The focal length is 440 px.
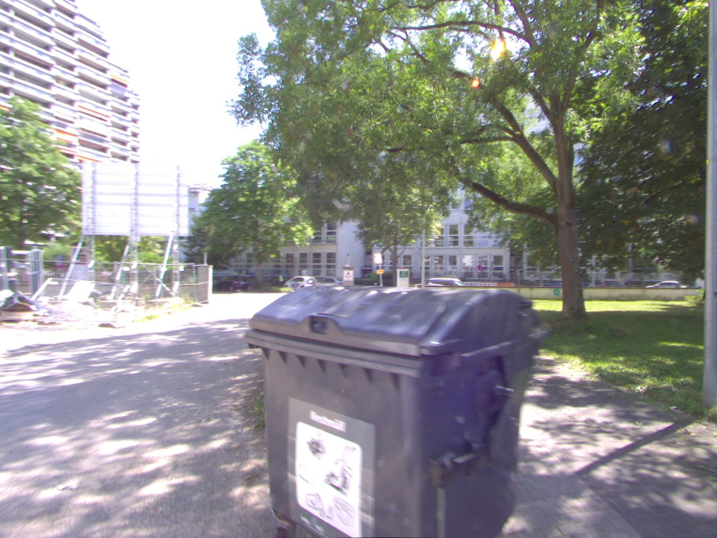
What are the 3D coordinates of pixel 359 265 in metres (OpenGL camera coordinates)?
(0.17, 0.41, -56.73)

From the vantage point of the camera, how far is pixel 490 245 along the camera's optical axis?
52748mm

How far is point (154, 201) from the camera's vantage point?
23127 mm

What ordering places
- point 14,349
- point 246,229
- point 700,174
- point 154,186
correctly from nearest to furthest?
point 14,349 → point 700,174 → point 154,186 → point 246,229

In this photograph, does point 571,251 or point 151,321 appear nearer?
point 571,251

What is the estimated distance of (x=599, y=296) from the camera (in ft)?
80.9

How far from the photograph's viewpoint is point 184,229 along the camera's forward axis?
2321cm

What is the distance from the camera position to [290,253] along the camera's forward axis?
5262 centimetres

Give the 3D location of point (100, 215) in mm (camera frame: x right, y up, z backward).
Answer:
(-12920, 2545, -22955)

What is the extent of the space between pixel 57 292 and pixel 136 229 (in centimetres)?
505

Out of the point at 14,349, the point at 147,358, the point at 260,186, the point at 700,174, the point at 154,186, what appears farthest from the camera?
the point at 260,186

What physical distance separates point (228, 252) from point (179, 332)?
34619 millimetres

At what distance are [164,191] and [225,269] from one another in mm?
26128

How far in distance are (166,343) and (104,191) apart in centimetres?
1588

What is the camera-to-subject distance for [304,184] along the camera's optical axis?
11251mm

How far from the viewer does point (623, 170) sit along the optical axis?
1478 centimetres

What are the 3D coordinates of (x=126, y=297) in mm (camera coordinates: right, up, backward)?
(-10877, -1310, -21333)

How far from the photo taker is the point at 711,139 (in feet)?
13.7

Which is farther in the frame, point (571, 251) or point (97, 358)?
point (571, 251)

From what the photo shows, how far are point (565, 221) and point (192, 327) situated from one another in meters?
11.0

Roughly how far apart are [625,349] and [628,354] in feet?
2.14

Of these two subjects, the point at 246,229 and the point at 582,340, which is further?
the point at 246,229

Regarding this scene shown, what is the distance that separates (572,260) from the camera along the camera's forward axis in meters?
10.6
